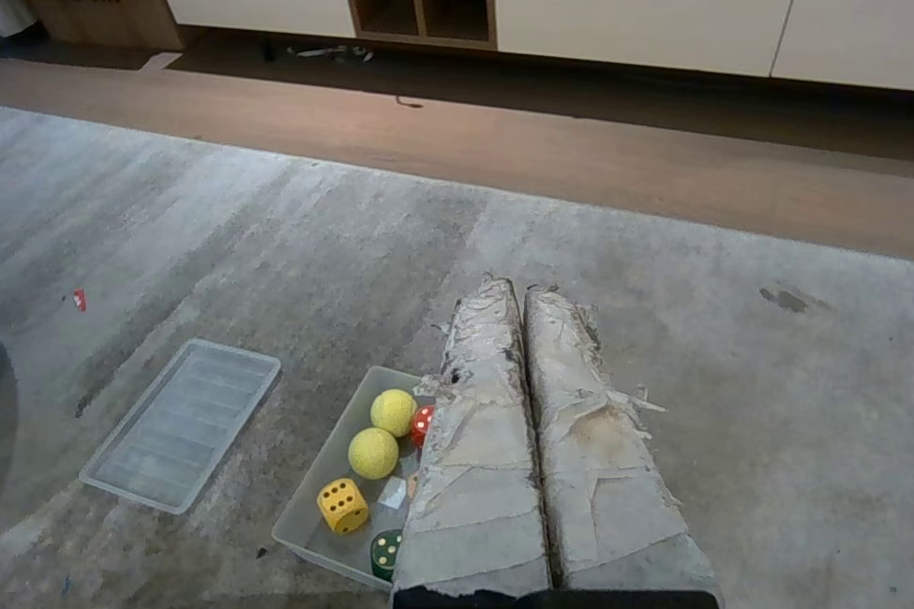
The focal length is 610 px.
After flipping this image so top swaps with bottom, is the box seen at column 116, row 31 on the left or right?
Left
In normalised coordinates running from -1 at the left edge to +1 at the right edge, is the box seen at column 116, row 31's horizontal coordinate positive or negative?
Negative
